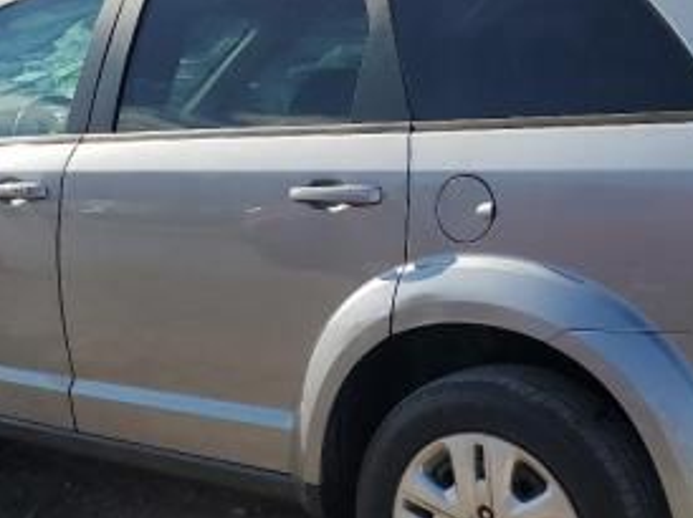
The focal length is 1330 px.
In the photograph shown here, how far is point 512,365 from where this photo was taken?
306cm

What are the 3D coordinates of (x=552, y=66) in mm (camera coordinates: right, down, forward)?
(479, -446, 3064)

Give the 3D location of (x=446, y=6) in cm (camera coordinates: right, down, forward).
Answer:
(25, -62, 328)

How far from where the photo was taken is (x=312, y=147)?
11.0 feet

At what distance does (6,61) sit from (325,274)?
5.38ft

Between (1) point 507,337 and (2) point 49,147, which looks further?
(2) point 49,147

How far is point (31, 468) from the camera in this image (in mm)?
4901

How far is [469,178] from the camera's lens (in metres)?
3.05

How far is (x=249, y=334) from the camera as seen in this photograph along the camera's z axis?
347cm

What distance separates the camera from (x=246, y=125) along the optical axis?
3.57 meters

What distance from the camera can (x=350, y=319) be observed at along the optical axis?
10.5 ft

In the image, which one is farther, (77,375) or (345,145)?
(77,375)

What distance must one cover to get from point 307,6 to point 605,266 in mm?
1212

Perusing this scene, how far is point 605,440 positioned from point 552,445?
4.5 inches

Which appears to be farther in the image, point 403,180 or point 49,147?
point 49,147

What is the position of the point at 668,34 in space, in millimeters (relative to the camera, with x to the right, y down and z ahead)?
(714, -498, 2915)

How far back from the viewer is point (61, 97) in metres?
4.07

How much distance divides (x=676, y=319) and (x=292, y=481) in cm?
119

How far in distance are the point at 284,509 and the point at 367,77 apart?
1.69m

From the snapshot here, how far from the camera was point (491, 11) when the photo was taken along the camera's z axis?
3203mm

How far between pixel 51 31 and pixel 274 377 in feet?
4.83
